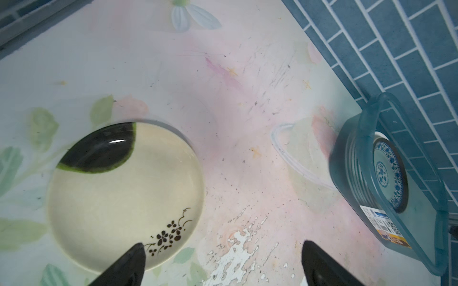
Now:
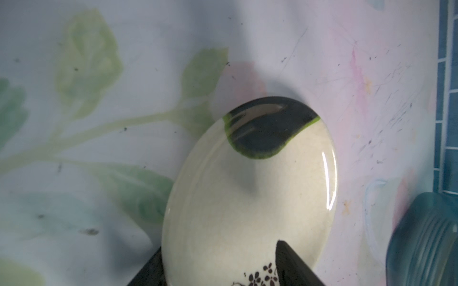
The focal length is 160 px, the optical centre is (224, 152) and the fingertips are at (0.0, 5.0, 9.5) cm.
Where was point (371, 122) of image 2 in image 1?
[250, 91]
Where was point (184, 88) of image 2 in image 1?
[93, 121]
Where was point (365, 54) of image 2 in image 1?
[219, 55]
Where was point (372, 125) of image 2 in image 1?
[251, 92]
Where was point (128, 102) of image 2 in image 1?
[65, 137]
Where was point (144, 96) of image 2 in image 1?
[73, 132]
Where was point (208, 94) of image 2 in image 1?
[108, 119]
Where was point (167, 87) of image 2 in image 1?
[83, 124]
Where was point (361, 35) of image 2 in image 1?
[208, 47]
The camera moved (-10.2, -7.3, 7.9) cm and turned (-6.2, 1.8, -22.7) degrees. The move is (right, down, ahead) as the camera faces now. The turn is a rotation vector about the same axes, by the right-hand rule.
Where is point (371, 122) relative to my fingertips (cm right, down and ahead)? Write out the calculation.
Same point in image 1: (250, 91)
Lens distortion: small
Without the rotation = (250, 91) rotated by (6.2, -1.8, 22.7) degrees = (272, 86)
Parallax in x = 272 − 371 = -99 px
Pixels from centre = 272 − 224 = 48 px
Depth = (focal length × move right − pixels from centre × move ahead) / parallax = (160 × (-10.2) − 48 × 7.9) / (-99) = (-1632 − 379.2) / (-99) = -2011.2 / (-99) = 20.3 cm
Right of the camera ≈ 18.7 cm
Down from the camera ≈ -3.6 cm
Offset = (right, down, depth) − fingertips = (18.7, -3.6, 20.3) − (0.0, 5.0, 9.5) = (18.7, -8.6, 10.8) cm
Is that point where the fingertips would close? no
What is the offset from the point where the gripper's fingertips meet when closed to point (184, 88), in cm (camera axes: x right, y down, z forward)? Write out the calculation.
Same point in image 1: (93, 121)
Lens distortion: small
Without the rotation = (93, 121) rotated by (6.2, -1.8, 22.7) degrees = (106, 49)
Parallax in x = 106 − 184 = -78 px
Pixels from centre = 106 − 224 = -118 px
Depth = (focal length × move right − pixels from centre × move ahead) / parallax = (160 × (-10.2) − (-118) × 7.9) / (-78) = (-1632 − (-932.2)) / (-78) = -699.8 / (-78) = 9.0 cm
Right of the camera ≈ -2.2 cm
Down from the camera ≈ -3.4 cm
Offset = (right, down, depth) − fingertips = (-2.2, -3.4, 9.0) − (0.0, 5.0, 9.5) = (-2.2, -8.4, -0.5) cm
Is that point where the fingertips would close? no
